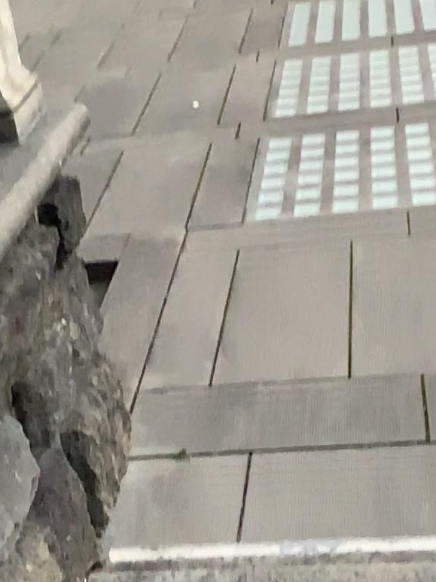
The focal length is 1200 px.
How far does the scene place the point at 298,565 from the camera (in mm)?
4700

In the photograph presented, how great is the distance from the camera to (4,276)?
13.5 feet

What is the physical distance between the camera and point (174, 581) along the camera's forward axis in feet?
14.9

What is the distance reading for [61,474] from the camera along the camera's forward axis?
15.5 ft
